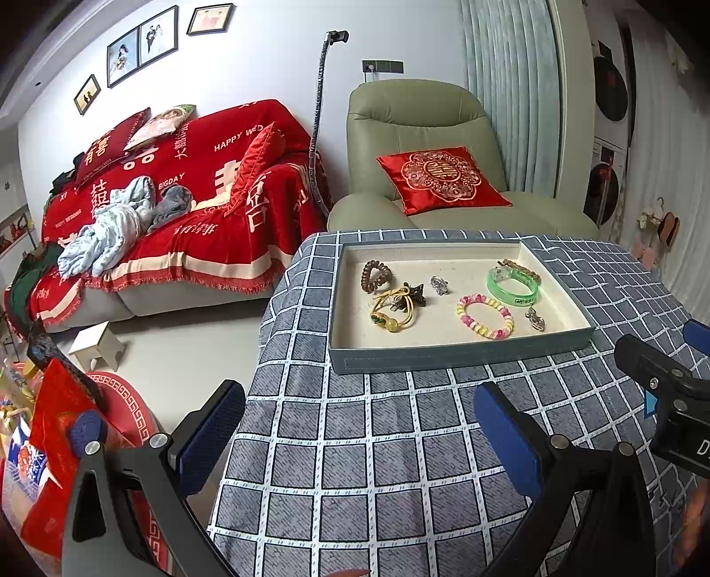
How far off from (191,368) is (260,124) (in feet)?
4.12

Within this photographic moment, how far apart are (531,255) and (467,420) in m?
0.29

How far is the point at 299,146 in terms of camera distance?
1252 mm

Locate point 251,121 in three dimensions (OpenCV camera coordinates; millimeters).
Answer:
(-576, -979, 1157)

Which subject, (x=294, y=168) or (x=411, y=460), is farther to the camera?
(x=294, y=168)

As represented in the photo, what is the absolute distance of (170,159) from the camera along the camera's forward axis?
114.3 centimetres

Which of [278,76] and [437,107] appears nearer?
[437,107]

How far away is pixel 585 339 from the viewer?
22.6cm

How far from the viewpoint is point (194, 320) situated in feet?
3.94

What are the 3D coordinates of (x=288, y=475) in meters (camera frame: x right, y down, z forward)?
(-0.054, 0.132, 0.176)

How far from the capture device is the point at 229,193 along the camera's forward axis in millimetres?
1213

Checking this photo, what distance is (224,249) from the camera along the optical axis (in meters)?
0.88

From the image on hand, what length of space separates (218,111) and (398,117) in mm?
1131

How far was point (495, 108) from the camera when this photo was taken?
1.08 m

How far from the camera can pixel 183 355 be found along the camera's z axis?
1031 mm

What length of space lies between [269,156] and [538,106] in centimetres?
121.1

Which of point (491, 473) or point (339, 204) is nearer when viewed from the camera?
point (491, 473)

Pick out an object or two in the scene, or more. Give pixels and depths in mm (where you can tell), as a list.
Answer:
- red throw [213,191]: 1242 mm
- small white stool [96,344]
